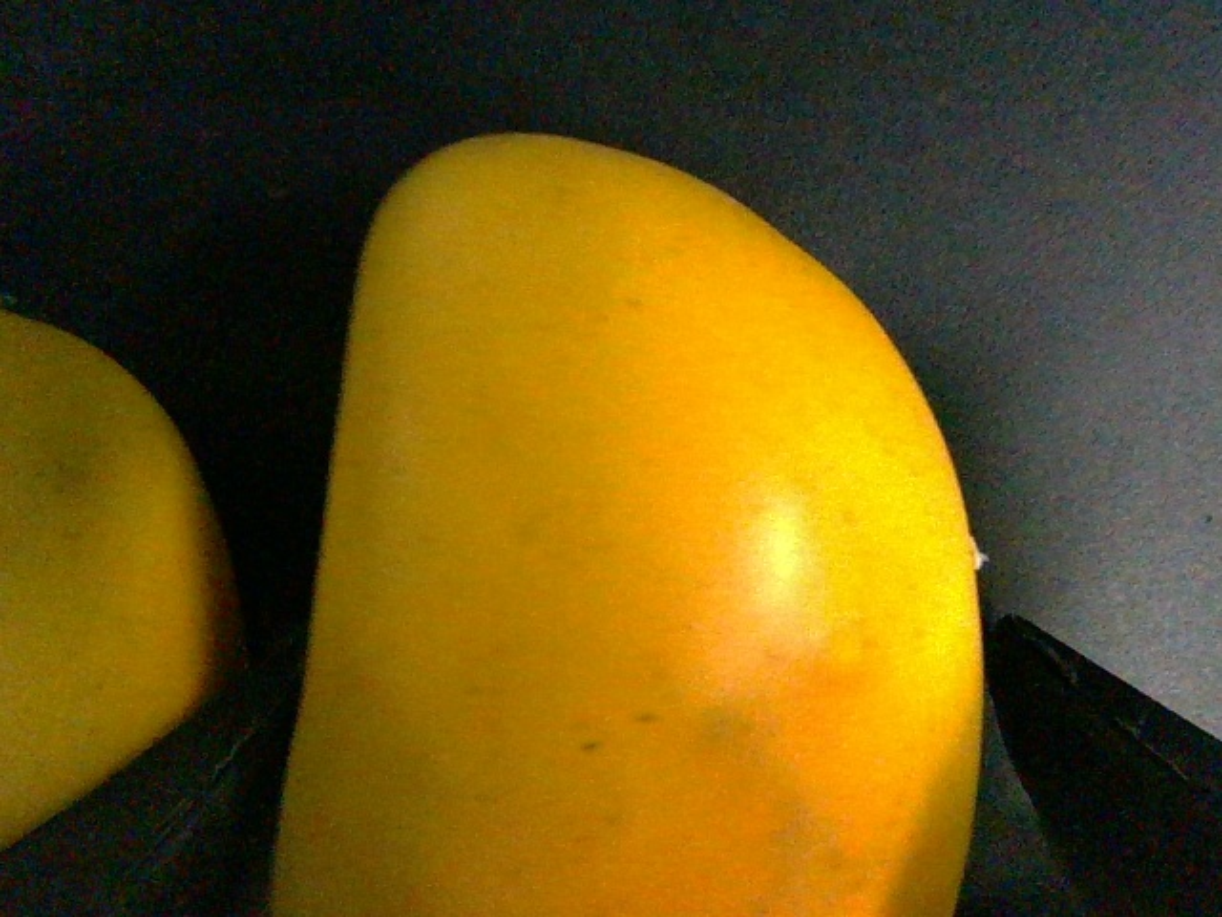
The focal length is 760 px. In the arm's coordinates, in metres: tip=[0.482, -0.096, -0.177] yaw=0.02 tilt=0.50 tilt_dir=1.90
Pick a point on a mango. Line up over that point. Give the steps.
Mango: pixel (631, 554)
Where the gripper would land: (671, 638)
Error right in the picture: about 0.000 m
Error up in the picture: about 0.018 m
Picture right, in the arm's axes = (cos(yaw), sin(yaw)) = (cos(0.02), sin(0.02)) = (1.000, 0.020)
Picture up, in the arm's axes = (-sin(yaw), cos(yaw)) = (-0.020, 1.000)
Move = error right * picture right + error up * picture up = 0.000 * (1.000, 0.020) + 0.018 * (-0.020, 1.000) = (0.000, 0.018) m
Target = tip + move = (0.482, -0.096) + (0.000, 0.018) = (0.482, -0.078) m
Distance to move = sqrt(0.000^2 + 0.018^2) = 0.018 m
Lined up before moving (within 0.02 m)? 0.018 < 0.02, so yes
